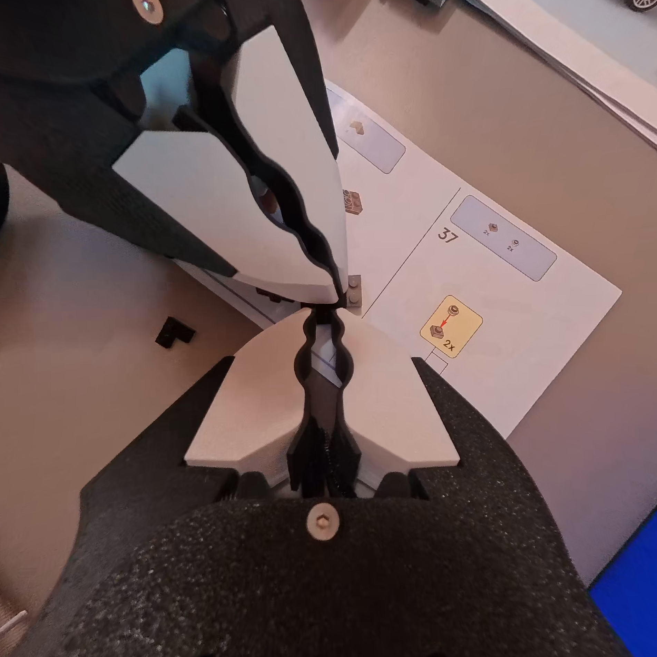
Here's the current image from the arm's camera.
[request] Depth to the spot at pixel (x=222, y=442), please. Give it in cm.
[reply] 6.7
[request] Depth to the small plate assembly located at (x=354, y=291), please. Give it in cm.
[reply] 14.3
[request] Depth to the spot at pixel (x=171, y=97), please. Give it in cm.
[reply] 8.7
